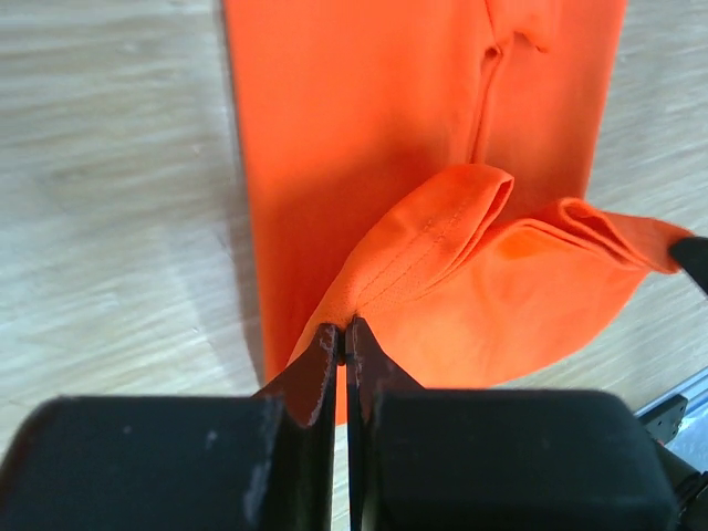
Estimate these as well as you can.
Q: Range to point (137, 292)? (in inches) A rough figure will do. Say it as you would aloud.
A: seven inches
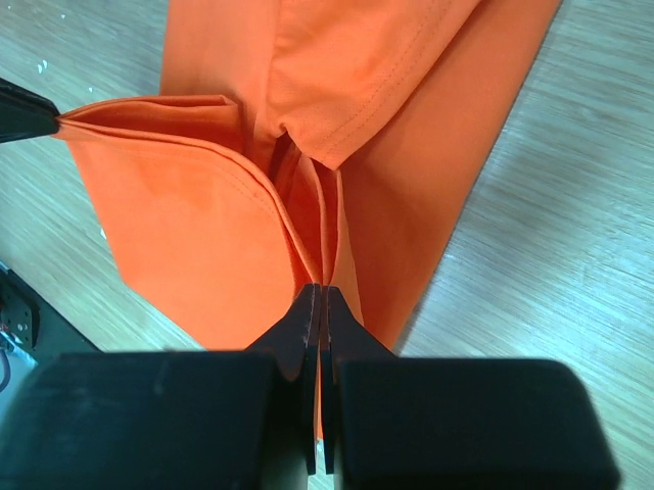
Q: Range to point (21, 344)? (in inches) A rough figure will do. Say it as you would aloud.
A: twenty inches
